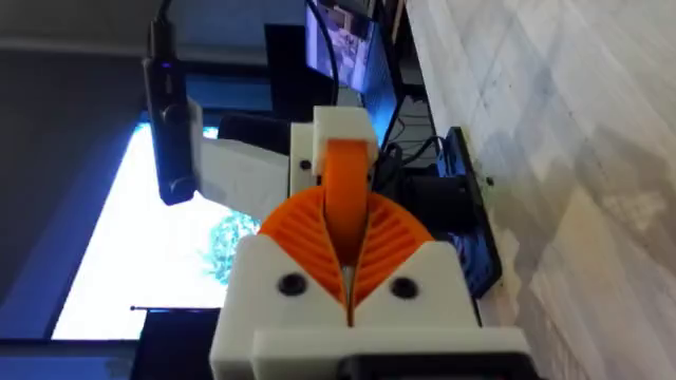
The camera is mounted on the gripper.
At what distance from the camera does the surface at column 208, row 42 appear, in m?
3.49 meters
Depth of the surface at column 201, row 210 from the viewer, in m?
3.19 meters
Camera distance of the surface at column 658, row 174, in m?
0.20 meters
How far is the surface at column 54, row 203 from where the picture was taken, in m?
2.87 meters
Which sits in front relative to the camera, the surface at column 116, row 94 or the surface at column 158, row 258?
The surface at column 158, row 258
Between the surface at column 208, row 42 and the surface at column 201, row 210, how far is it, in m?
1.53 meters
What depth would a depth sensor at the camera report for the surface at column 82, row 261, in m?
2.73 meters
